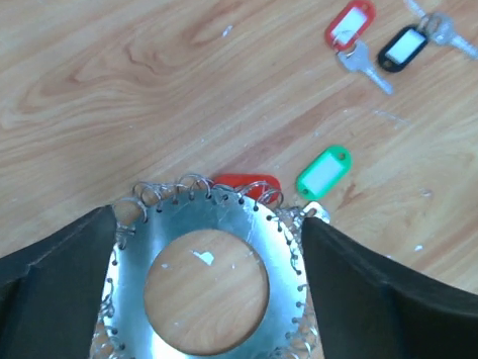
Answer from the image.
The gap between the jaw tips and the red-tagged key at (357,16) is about 23.2 centimeters.
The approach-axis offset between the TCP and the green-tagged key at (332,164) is 11.0 centimeters.
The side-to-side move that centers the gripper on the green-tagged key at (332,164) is 9.0 centimeters right.
